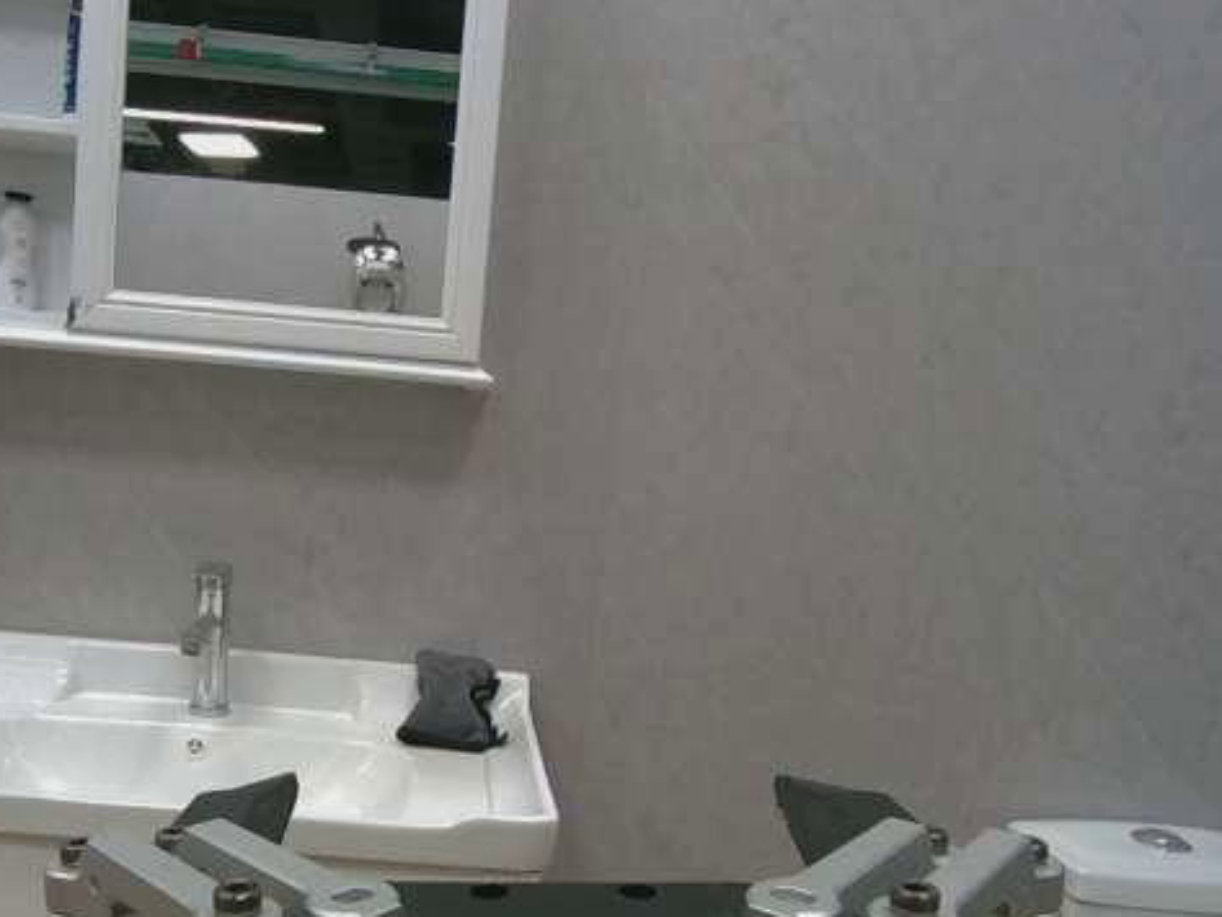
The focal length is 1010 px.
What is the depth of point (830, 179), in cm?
126.0
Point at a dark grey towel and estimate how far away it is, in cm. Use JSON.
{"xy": [458, 685], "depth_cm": 123.4}
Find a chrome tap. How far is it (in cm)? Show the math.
Location: (205, 639)
Edges: (203, 714), (206, 564)
Size in the image = √((206 − 203)² + (714 − 564)²) = 150 px
Actual size ≈ 19.1 cm
Distance = focal length × actual size / size in the image = 1010 × 19.1 / 150 = 128.6 cm
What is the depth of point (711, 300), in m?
1.275
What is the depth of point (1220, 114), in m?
1.264
